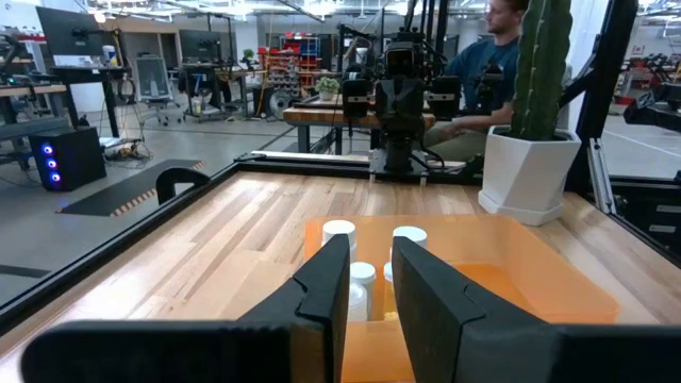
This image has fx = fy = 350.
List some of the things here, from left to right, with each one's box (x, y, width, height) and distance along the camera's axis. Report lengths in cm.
- black computer tower: [29, 128, 77, 64]; 309.8 cm
- black computer monitor: [36, 6, 68, 50]; 317.3 cm
- black floor mat: [56, 160, 149, 57]; 294.3 cm
- office chair: [134, 55, 46, 72]; 463.9 cm
- black computer monitor: [180, 30, 41, 32]; 471.0 cm
- black computer tower: [252, 86, 23, 31]; 454.3 cm
- orange plastic tray: [304, 215, 315, 167]; 43.8 cm
- white plant pot: [479, 127, 102, 99]; 53.4 cm
- small green potted plant: [479, 0, 102, 226]; 51.7 cm
- green cactus: [511, 0, 61, 140]; 48.8 cm

